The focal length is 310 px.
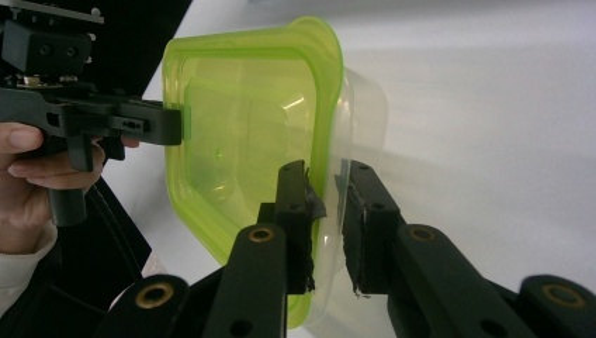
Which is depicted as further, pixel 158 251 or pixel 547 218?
pixel 158 251

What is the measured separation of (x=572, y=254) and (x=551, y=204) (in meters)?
0.020

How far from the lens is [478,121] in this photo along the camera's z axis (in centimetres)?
15.4

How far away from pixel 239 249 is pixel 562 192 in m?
0.134

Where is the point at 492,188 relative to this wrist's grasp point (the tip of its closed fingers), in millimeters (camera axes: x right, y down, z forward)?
(82, 0, 28)

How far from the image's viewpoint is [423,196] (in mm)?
160

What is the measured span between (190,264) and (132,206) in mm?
155

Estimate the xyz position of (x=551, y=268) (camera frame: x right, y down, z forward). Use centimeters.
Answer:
(10.0, 3.8, 11.8)

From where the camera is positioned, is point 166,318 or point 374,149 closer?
point 166,318

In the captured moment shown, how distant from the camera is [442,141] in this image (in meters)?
0.162

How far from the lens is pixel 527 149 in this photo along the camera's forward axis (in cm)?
13.6

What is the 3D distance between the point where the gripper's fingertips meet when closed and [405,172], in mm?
78

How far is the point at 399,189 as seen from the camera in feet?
0.555

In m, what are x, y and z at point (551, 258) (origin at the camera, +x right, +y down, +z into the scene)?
(0.101, 0.035, 0.119)

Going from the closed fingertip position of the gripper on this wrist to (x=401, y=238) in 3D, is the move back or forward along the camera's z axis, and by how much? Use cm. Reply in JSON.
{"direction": "back", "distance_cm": 4.4}

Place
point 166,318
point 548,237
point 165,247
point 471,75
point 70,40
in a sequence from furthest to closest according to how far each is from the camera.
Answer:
point 165,247
point 70,40
point 471,75
point 548,237
point 166,318

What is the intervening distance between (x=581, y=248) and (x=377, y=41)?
16.5 cm

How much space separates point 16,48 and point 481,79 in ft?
0.942

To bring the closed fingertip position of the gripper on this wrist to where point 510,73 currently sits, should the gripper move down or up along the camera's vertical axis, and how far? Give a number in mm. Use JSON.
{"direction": "up", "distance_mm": 56}

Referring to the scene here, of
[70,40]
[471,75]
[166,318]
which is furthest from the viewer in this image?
[70,40]

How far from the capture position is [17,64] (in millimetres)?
202

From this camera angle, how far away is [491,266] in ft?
0.430

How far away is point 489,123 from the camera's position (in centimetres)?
15.0

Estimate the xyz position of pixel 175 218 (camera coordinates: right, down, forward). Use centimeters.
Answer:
(-12.1, 4.9, 30.3)

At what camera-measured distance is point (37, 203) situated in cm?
25.5

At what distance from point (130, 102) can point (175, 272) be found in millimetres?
154

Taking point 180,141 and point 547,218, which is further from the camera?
point 180,141
